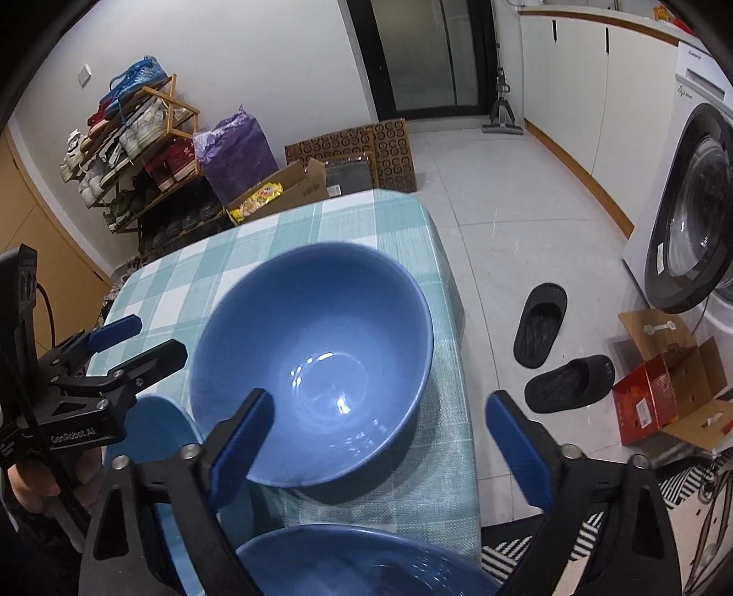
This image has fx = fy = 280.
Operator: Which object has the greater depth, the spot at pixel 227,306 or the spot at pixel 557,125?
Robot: spot at pixel 557,125
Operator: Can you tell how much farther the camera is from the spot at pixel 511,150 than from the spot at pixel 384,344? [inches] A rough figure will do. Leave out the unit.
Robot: 39
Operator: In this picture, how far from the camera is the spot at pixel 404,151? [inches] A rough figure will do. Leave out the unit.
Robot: 37
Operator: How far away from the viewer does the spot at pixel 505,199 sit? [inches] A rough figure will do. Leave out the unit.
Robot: 39
